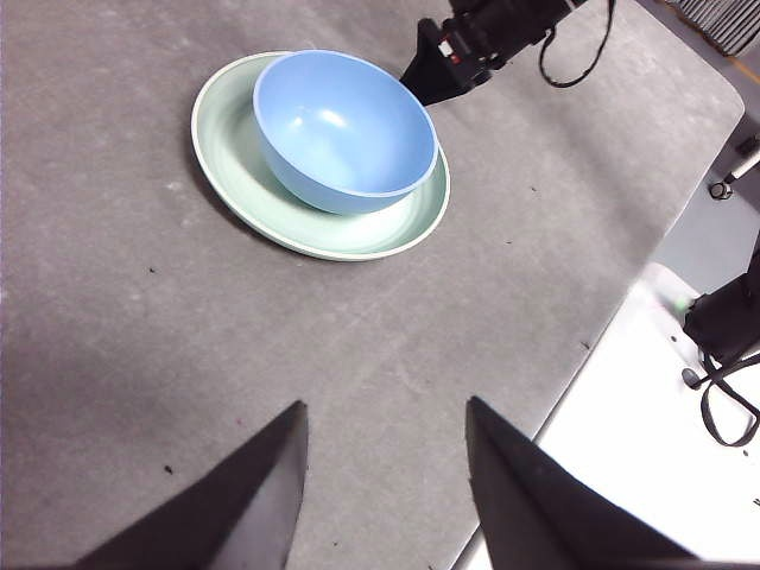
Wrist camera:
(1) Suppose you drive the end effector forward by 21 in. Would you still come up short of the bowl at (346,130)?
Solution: No
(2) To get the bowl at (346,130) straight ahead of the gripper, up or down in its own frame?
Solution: Up
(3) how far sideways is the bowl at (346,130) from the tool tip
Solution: 3.6 cm to the left
